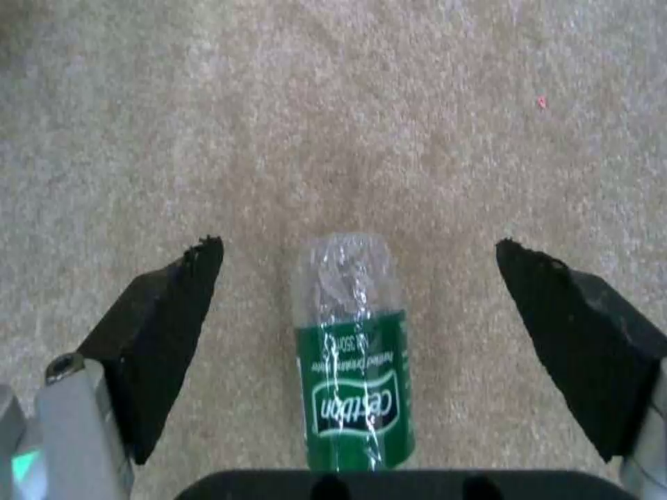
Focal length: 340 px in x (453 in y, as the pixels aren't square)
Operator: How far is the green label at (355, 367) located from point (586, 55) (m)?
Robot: 0.275 metres
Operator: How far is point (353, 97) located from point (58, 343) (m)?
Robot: 0.231 metres
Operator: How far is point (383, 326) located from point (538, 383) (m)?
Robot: 0.136 metres
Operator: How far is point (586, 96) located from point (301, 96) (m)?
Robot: 0.224 metres
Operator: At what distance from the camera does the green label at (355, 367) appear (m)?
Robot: 0.160 metres
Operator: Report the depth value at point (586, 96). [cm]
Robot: 26.6 centimetres
